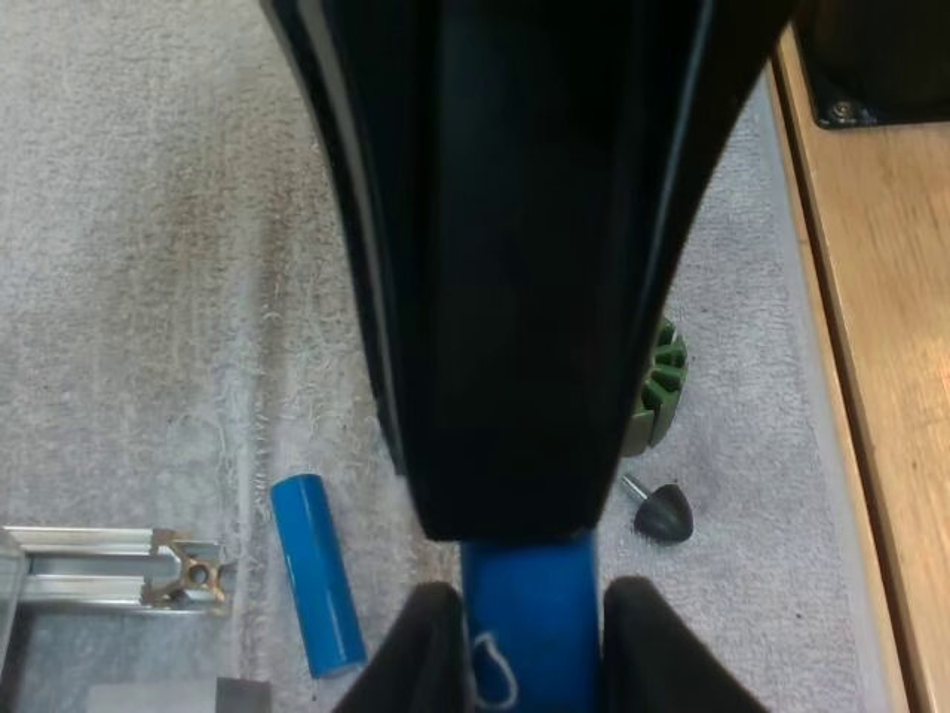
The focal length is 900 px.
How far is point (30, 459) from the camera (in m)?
0.330
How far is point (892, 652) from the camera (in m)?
0.287
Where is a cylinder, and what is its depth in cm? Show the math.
Pixel: (527, 596)
Endpoints: (467, 628), (597, 622)
Size in pixels = sqrt((597 - 467)^2 + (628 - 622)^2) = 130 px
Real size: about 1.4 cm
Distance = focal length * real size / size in pixels = 900 * 1.4 / 130 = 9.7 cm
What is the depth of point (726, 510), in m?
0.307
